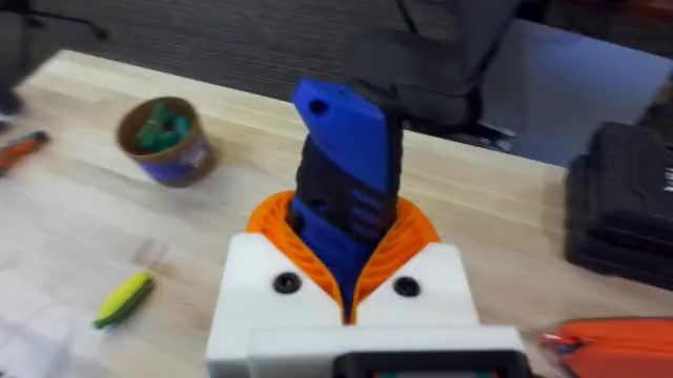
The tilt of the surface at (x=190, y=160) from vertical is 6°.
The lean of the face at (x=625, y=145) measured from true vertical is 86°.
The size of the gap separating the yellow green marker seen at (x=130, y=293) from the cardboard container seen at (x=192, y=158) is 15 cm.
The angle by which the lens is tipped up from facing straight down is 35°.
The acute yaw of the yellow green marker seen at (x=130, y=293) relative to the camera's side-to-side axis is 62°.
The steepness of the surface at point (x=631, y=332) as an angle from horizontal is 45°.
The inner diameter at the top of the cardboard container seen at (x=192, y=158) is 13 cm.
